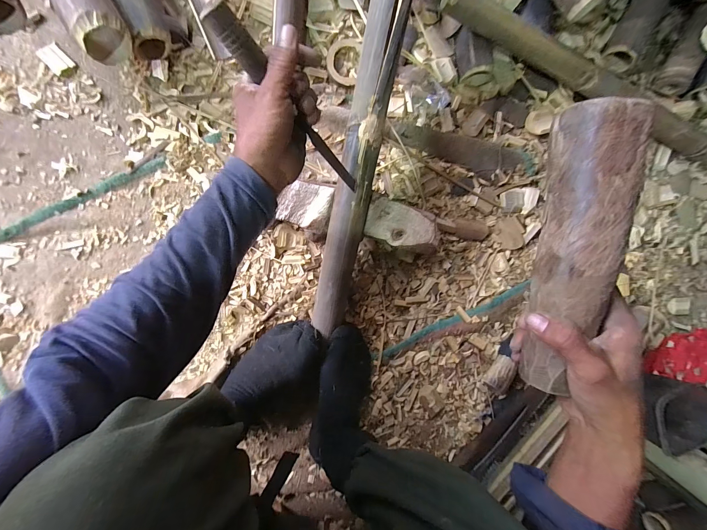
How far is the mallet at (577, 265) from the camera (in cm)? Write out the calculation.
Edges: (605, 96), (564, 394)
Physical span ~ 26.3 cm
Span in the image = sqrt((605 - 564)**2 + (394 - 96)**2) = 301 px
Focal length ~ 300 px
Distance from the camera = focal length * physical span / span in the image = 300 * 26.3 / 301 = 26.2 cm
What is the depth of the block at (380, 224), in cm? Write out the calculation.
Edges: (277, 206), (438, 230)
Physical span ~ 27.8 cm
Span in the image = sqrt((438 - 277)**2 + (230 - 206)**2) = 163 px
Distance from the camera = focal length * physical span / span in the image = 300 * 27.8 / 163 = 51.2 cm
